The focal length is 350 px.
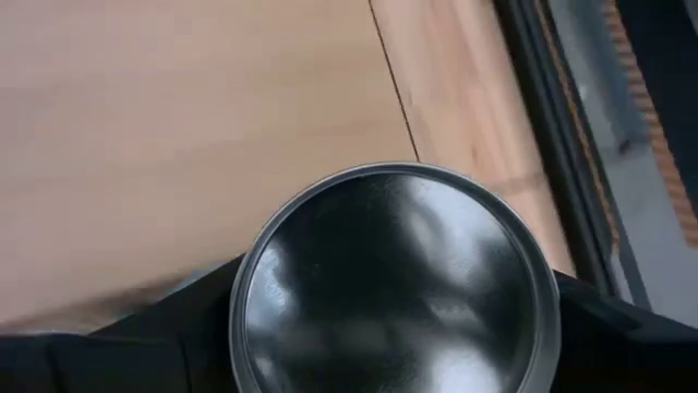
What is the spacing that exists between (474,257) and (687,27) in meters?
2.043

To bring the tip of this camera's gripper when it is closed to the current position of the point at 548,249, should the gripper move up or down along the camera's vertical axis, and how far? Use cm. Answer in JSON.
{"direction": "down", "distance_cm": 2.5}

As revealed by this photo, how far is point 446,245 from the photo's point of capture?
7.6cm

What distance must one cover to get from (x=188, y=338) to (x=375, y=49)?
0.784 ft

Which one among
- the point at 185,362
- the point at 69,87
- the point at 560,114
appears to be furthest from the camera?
the point at 560,114

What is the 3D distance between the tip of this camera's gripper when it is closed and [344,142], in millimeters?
138

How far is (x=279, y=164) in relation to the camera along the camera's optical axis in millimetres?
224

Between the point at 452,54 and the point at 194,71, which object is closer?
the point at 194,71

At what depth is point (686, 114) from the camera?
4.320 feet

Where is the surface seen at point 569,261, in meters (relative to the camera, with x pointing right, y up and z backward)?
(0.193, -0.054, -0.302)

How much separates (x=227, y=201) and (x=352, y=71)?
124 mm

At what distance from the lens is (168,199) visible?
0.207 m

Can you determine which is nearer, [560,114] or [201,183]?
[201,183]

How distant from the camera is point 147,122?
21.2 cm

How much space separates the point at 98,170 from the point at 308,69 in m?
0.143

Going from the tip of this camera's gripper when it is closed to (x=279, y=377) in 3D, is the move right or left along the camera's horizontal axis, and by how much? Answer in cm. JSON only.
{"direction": "left", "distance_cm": 2.4}

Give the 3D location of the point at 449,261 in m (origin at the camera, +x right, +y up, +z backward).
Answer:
(0.022, -0.014, -0.076)

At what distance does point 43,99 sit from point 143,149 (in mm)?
63

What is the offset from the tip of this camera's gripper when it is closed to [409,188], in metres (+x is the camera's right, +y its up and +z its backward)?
(0.003, 0.021, 0.032)

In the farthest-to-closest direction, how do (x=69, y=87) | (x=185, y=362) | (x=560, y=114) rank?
(x=560, y=114) → (x=69, y=87) → (x=185, y=362)

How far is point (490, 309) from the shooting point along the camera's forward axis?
7.5 cm

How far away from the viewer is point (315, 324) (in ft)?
0.236

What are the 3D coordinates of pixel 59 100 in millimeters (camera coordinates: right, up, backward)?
(-170, 57, -205)

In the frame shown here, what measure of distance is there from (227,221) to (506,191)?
0.229m

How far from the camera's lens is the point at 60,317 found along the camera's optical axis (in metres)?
0.185

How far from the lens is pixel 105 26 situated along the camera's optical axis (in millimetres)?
218
